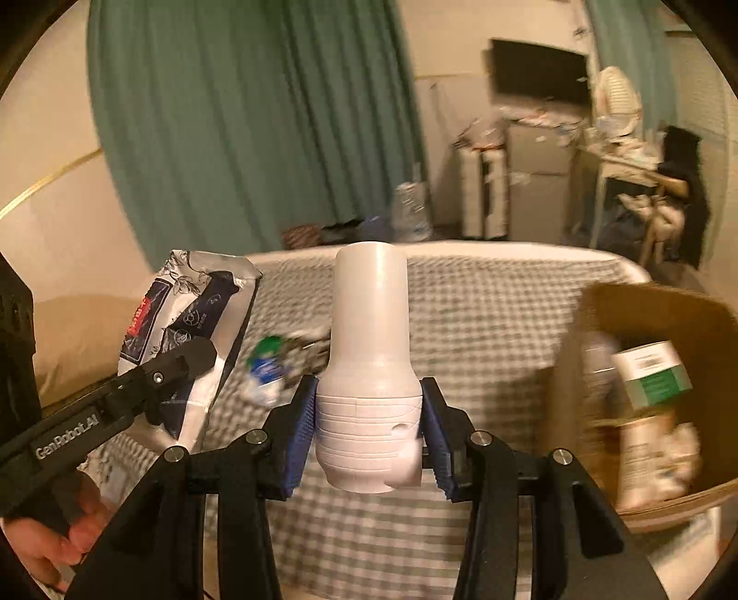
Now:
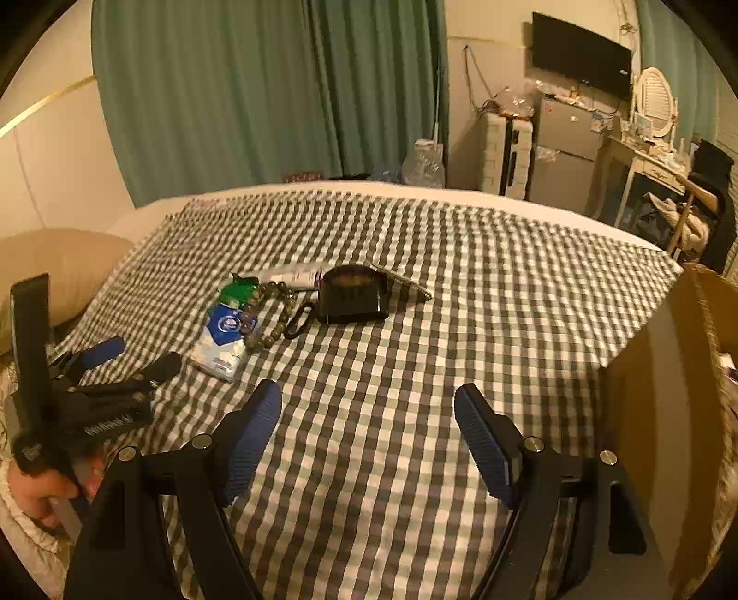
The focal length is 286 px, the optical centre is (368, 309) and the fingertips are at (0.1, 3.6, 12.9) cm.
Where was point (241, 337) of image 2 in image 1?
[278, 378]
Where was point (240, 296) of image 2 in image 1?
[272, 349]
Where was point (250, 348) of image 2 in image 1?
[287, 384]
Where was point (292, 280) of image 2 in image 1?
[309, 333]
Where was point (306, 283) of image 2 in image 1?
[319, 336]
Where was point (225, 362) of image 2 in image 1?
[269, 396]
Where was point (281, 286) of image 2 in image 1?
[300, 339]
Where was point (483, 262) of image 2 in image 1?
[448, 304]
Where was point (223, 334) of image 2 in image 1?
[264, 377]
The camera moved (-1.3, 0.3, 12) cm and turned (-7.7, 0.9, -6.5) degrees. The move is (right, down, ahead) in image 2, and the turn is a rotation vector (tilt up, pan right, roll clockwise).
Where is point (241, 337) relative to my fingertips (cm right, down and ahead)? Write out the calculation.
Same point in image 1: (278, 378)
Lens distortion: small
With the camera's turn undone = (278, 378) rotated by (7.7, -0.9, 6.5) degrees = (270, 328)
Disparity in x = 270 − 241 = 29 px
Pixels from centre = 270 − 368 = -98 px
Depth = (focal length × move right − pixels from centre × move ahead) / disparity = (286 × (-1.3) − (-98) × 12) / 29 = (-371.8 − (-1176)) / 29 = 804.2 / 29 = 27.7 cm
Right of the camera ≈ -13.3 cm
Down from the camera ≈ 3.0 cm
Offset = (right, down, depth) − fingertips = (-13.3, 3.0, 27.7) − (0.1, 3.6, 12.9) = (-13.4, -0.6, 14.8) cm
Would closing now pinch that exact spot? no
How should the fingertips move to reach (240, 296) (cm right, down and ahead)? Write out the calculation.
Same point in image 1: (272, 349)
Lens distortion: too large to triangulate
Depth ≈ 30.0 cm
Right of the camera ≈ -14.5 cm
Down from the camera ≈ -1.5 cm
Offset = (right, down, depth) − fingertips = (-14.5, -1.5, 30.0) − (0.1, 3.6, 12.9) = (-14.6, -5.1, 17.1) cm
Would closing now pinch that exact spot? no
